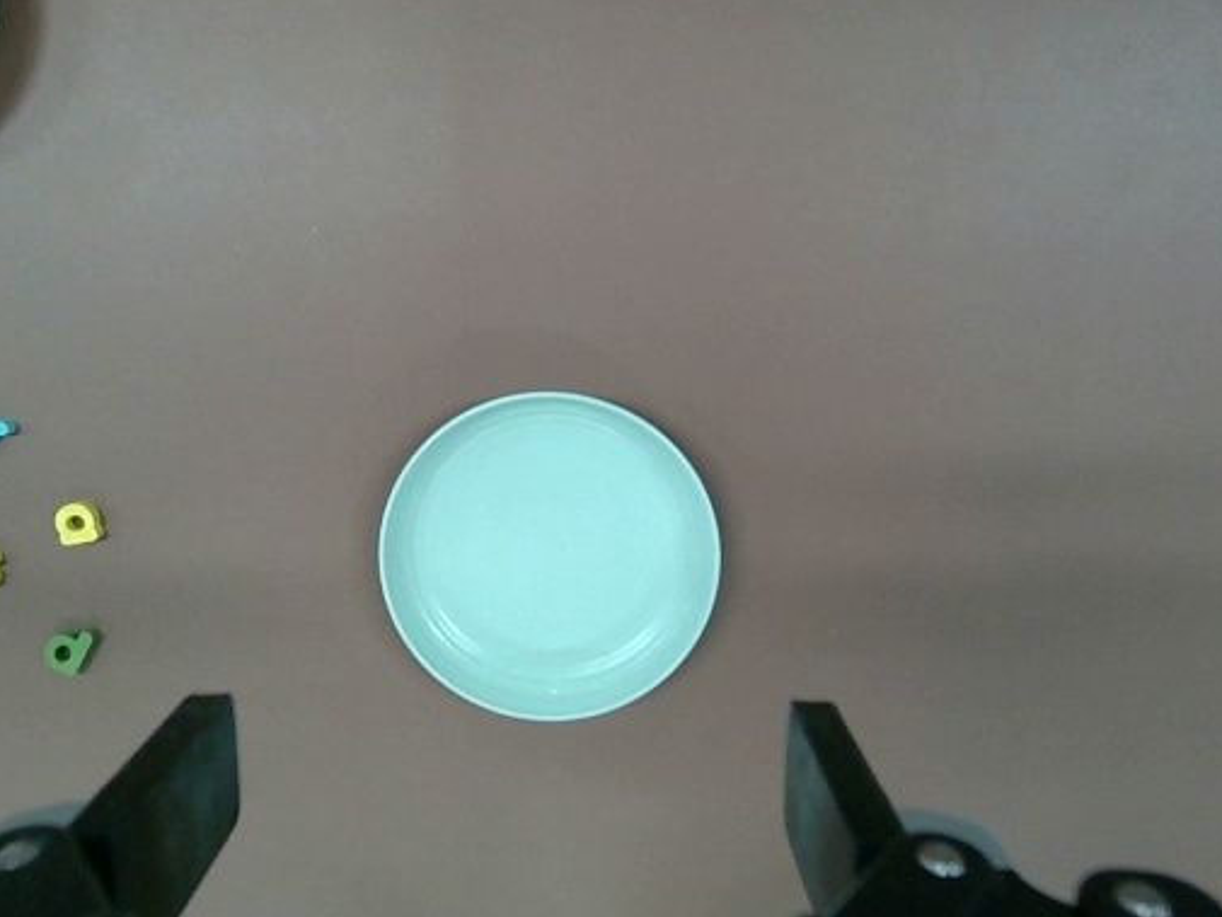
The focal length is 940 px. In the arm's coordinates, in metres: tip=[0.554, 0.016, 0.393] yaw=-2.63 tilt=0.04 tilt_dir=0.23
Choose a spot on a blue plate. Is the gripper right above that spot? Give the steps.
Blue plate: at (552, 540)
Going straight down, the gripper lands at: (585, 415)
Gap right in the picture ≈ -0.021 m
Gap up in the picture ≈ -0.076 m
Picture right, in the arm's axes = (cos(yaw), sin(yaw)) = (cos(-2.63), sin(-2.63)) = (-0.872, -0.490)
Picture up, in the arm's axes = (-sin(yaw), cos(yaw)) = (0.490, -0.872)
Move = gap right × picture right + gap up × picture up = -0.021 × (-0.872, -0.490) + (-0.076) × (0.490, -0.872) = (-0.019, 0.077) m
Goal = tip + move = (0.554, 0.016) + (-0.019, 0.077) = (0.535, 0.093) m
Distance to move = √((-0.019)² + 0.077²) = 0.079 m
Lined up (within 0.02 m)? 0.079 ≥ 0.02, so no
